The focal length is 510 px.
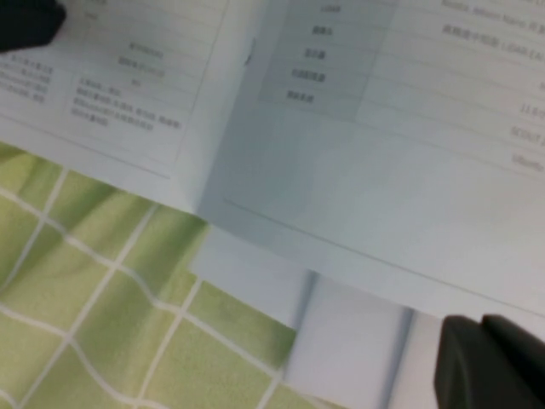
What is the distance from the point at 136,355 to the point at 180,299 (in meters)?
0.032

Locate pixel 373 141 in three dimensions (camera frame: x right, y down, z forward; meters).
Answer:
(0.038, -0.027, 0.192)

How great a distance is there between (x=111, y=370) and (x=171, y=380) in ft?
0.089

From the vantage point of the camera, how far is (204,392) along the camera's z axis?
0.216 meters

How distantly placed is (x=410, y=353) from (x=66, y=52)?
0.183m

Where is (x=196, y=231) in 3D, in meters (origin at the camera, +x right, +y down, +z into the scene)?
(-0.030, 0.006, 0.211)

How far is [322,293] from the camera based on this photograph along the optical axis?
19.7cm

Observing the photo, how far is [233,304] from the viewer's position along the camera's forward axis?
21.1cm

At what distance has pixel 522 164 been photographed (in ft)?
0.607

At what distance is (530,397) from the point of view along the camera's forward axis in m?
0.084

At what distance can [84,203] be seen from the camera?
223 millimetres

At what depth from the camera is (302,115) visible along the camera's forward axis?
7.77 inches

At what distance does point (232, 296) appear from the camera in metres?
0.211

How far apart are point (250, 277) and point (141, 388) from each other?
0.069 m

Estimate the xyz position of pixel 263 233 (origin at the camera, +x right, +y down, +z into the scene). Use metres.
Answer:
(-0.003, 0.007, 0.200)

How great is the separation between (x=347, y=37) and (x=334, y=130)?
34 mm

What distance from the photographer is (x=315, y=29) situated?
196 mm

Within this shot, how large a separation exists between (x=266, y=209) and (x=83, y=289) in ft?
0.298
